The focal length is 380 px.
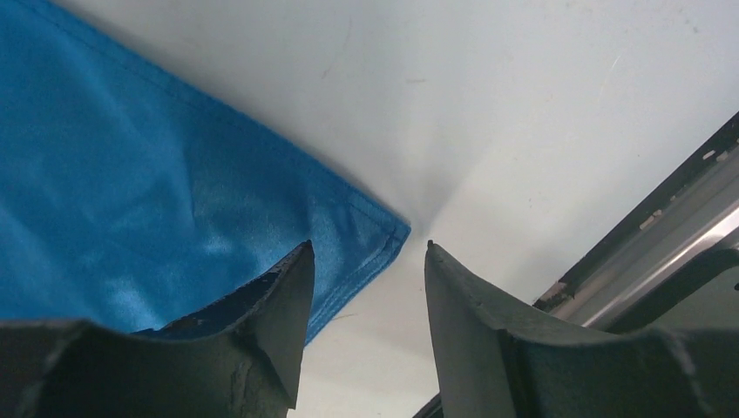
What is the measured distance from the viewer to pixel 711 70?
0.118 m

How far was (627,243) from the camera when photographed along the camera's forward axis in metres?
0.158

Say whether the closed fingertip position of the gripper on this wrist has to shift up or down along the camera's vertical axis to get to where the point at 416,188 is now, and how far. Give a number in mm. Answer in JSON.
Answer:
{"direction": "up", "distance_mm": 25}

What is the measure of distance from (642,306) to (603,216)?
0.194 feet

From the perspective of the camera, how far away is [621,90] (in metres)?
0.122

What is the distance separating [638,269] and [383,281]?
114 millimetres

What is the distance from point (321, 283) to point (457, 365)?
87 mm

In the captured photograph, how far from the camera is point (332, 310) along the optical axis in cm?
18.0

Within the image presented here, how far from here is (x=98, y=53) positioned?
116 millimetres

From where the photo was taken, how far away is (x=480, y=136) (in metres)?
0.131

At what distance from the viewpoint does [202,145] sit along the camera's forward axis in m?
0.133

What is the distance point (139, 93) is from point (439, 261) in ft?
0.371

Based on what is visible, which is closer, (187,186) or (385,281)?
(187,186)

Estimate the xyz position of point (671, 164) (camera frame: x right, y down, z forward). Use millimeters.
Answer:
(110, -17, 136)

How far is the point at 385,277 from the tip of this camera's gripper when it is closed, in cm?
2.5

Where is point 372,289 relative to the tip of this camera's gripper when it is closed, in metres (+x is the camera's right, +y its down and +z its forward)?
(0.002, 0.020, 0.024)

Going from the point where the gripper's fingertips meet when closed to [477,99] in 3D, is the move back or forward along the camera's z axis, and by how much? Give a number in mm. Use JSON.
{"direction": "back", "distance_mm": 25}

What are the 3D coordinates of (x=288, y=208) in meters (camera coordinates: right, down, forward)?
(-0.033, 0.000, 0.148)

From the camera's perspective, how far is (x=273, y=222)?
0.498 ft

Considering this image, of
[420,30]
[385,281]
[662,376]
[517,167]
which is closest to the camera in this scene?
[662,376]

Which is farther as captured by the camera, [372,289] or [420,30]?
[372,289]

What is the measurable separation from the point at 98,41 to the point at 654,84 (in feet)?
0.578

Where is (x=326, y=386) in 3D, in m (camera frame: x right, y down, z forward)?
(-0.027, 0.103, 0.218)

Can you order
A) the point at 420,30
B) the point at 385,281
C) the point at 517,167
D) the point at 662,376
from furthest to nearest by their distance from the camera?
the point at 385,281 > the point at 517,167 > the point at 420,30 > the point at 662,376

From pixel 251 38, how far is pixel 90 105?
6.2 centimetres

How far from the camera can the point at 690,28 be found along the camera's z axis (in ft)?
0.366

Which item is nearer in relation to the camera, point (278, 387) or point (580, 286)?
point (278, 387)
